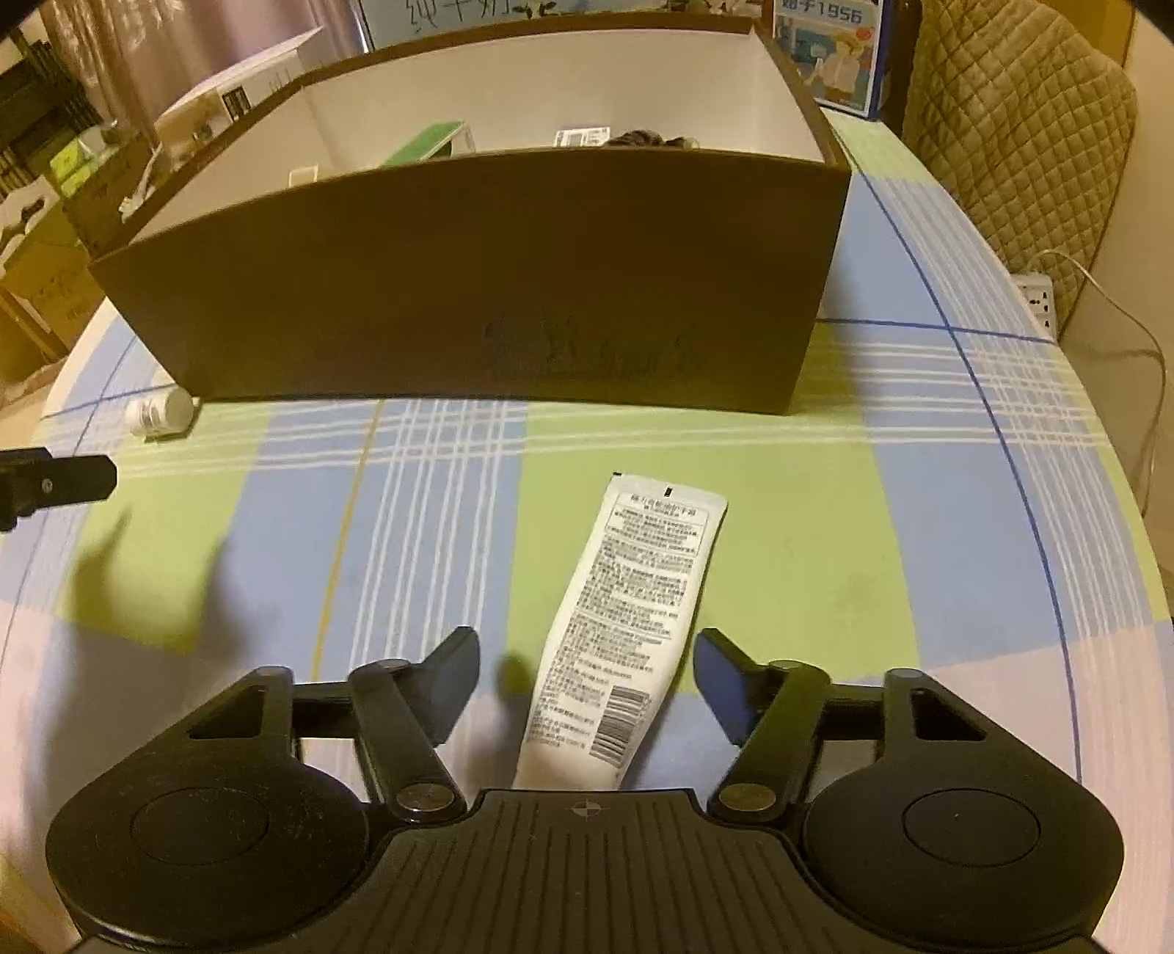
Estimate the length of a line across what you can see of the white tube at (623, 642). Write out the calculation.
Physical span: about 4.3 cm
Edges: (553, 621), (681, 660)
Span in pixels = sqrt((681 - 553)^2 + (660 - 621)^2) = 134 px
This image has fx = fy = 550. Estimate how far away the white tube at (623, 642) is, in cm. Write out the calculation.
Distance from the camera = focal length * physical span / span in pixels = 550 * 4.3 / 134 = 17.6 cm
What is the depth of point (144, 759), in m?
0.051
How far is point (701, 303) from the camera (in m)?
0.178
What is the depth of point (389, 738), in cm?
7.1
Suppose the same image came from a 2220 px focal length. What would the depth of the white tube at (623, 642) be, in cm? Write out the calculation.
Distance from the camera = focal length * physical span / span in pixels = 2220 * 4.3 / 134 = 71.2 cm
